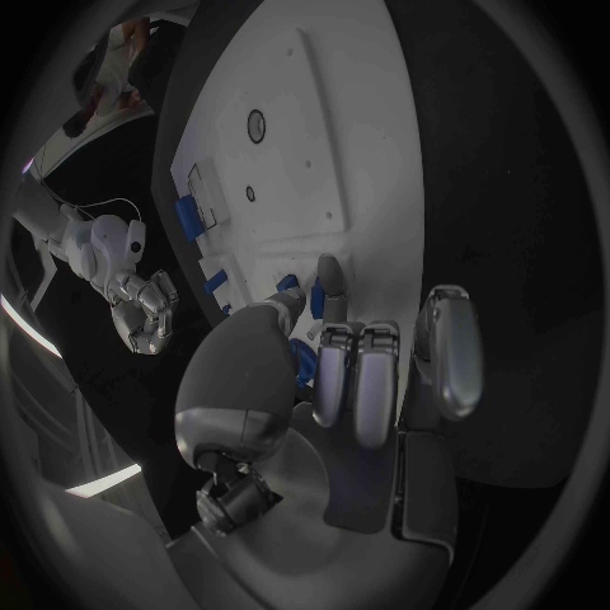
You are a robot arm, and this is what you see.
depth from camera for the spot at pixel (x=231, y=127)
114 mm.
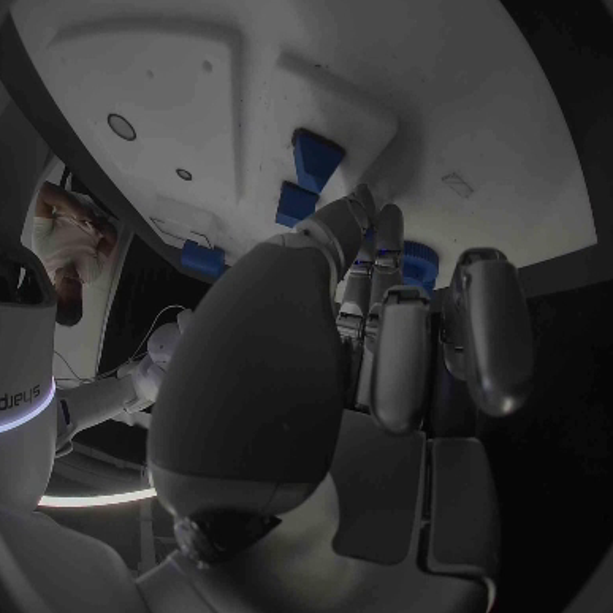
depth from camera for the spot at pixel (x=485, y=168)
72 mm.
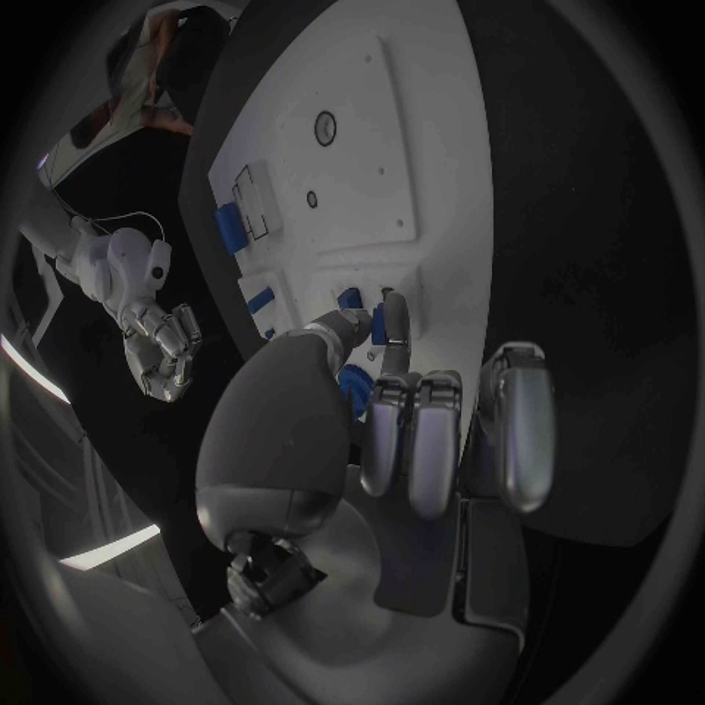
depth from camera for the spot at pixel (x=510, y=229)
93 mm.
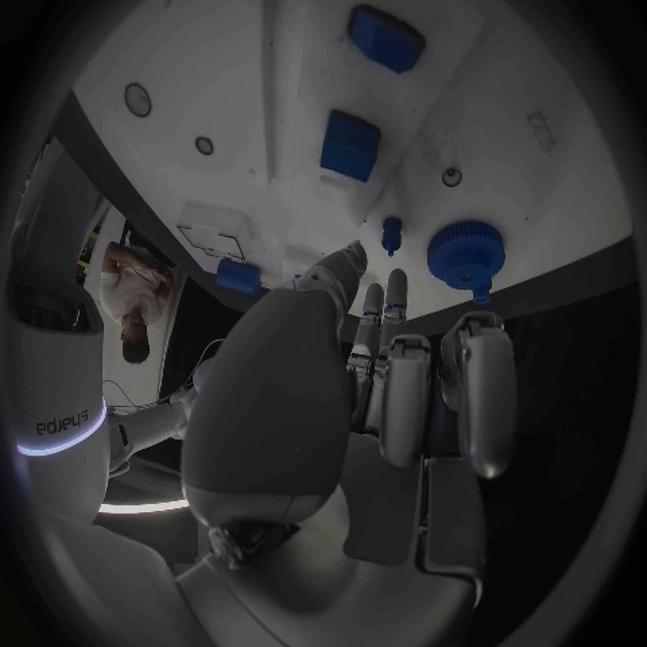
depth from camera for the spot at pixel (x=410, y=151)
69 mm.
